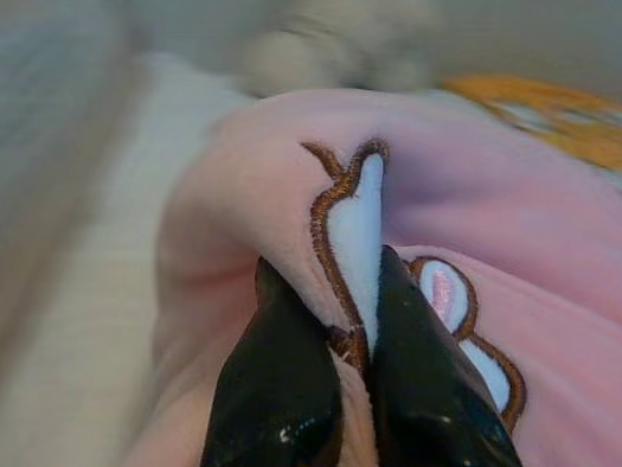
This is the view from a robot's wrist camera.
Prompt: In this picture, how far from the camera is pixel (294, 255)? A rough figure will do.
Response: 7 centimetres.

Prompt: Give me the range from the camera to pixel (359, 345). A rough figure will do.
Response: 6 centimetres.

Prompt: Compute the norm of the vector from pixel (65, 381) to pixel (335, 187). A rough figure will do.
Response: 38 centimetres.

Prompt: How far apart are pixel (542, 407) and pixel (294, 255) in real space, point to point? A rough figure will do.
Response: 6 centimetres.

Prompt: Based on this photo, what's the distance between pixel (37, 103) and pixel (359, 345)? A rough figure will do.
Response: 54 centimetres.

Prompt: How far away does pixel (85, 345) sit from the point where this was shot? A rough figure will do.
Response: 40 centimetres.

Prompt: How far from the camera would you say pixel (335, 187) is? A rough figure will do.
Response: 8 centimetres.

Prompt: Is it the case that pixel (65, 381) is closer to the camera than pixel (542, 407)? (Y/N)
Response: N.

